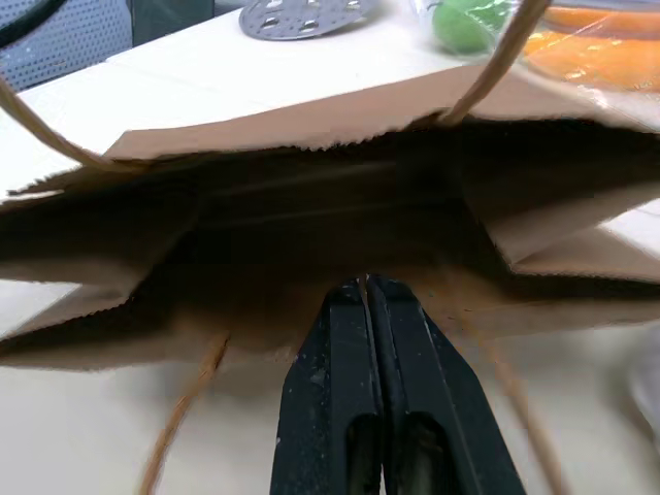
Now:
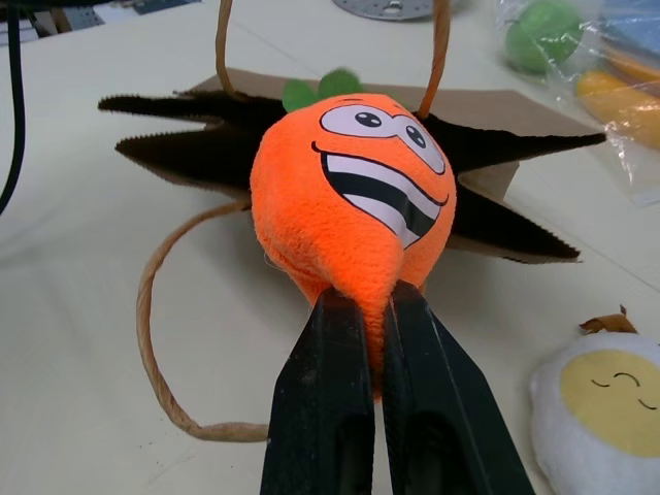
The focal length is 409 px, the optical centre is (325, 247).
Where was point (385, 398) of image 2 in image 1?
on the gripper
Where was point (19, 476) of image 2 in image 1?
out of view
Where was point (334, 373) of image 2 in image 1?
on the gripper
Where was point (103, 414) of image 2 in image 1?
out of view
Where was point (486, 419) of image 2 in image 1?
on the gripper
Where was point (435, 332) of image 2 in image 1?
on the gripper
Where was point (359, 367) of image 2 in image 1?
on the gripper
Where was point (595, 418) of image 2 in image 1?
out of view
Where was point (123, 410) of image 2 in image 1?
out of view
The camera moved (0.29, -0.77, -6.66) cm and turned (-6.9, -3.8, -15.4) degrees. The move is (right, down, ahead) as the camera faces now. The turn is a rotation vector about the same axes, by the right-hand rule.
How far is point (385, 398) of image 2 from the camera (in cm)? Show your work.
Match in image 1: it moves with the camera, so can't triangulate
Estimated depth ≈ 7.3 cm
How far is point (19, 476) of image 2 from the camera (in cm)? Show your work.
Match in image 1: out of view, so can't triangulate
Estimated depth ≈ 19.3 cm
